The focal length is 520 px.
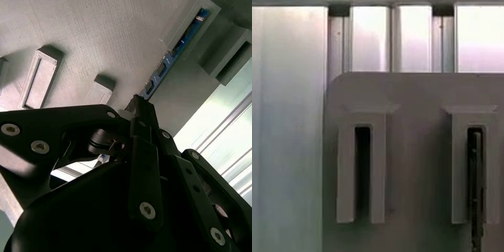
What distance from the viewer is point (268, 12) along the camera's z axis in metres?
0.196

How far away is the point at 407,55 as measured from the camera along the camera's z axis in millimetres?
192

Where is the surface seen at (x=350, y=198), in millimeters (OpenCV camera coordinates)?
(-8, 22, 166)

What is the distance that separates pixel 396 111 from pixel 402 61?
1.9 centimetres

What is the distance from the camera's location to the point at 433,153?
0.186m

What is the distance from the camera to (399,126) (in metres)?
0.187

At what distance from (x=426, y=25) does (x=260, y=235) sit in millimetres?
98

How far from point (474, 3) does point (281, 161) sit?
93mm

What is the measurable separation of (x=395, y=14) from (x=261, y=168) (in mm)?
75

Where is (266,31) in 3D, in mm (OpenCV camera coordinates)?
(-41, -35, 196)

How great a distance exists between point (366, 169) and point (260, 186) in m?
0.048

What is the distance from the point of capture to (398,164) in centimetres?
18.7

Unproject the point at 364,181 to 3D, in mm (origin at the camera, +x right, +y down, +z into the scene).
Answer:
(-4, 18, 172)

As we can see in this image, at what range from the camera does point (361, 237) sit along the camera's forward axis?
7.46 inches

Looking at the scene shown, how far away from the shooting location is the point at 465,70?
190 mm

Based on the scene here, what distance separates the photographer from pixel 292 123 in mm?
195

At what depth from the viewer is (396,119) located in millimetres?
187
